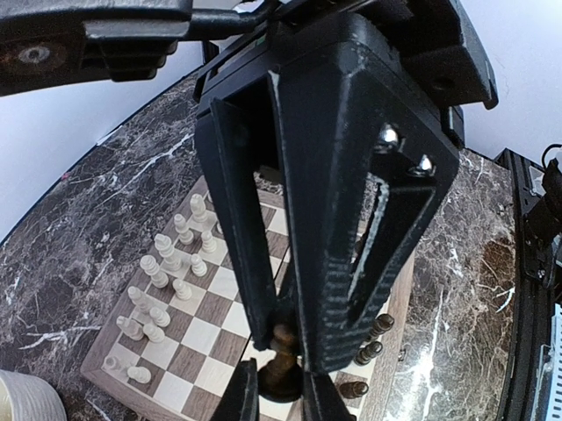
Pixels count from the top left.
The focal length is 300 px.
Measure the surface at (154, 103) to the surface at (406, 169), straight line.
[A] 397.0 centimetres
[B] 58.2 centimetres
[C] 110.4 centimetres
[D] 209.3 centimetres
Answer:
[B]
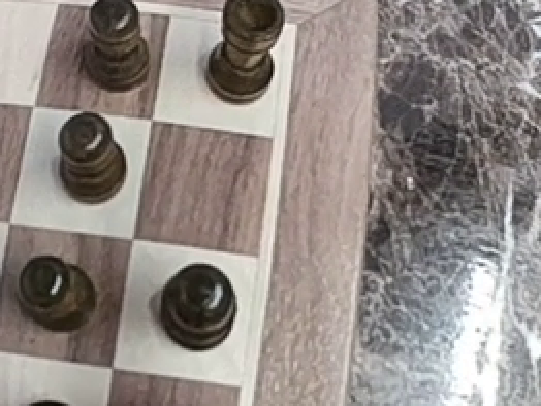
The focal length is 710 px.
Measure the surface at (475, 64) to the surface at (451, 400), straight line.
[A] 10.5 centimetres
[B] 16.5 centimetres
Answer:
[A]
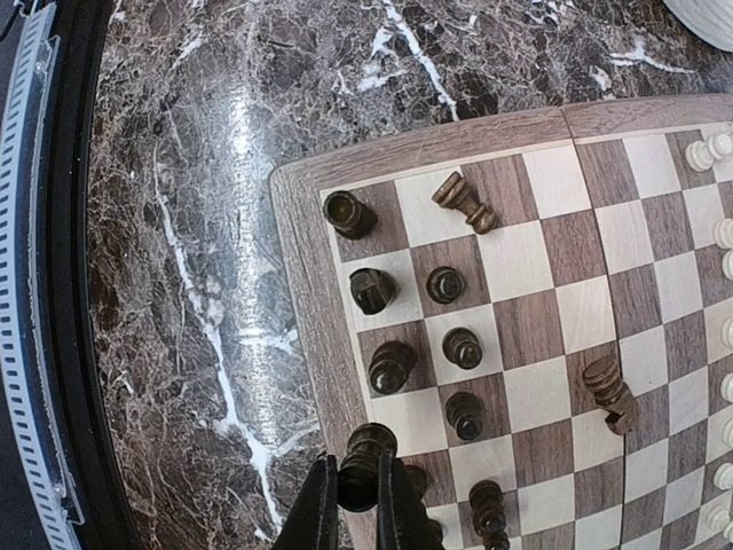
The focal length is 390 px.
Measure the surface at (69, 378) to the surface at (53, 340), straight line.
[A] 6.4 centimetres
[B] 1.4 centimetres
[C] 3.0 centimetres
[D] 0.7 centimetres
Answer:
[C]
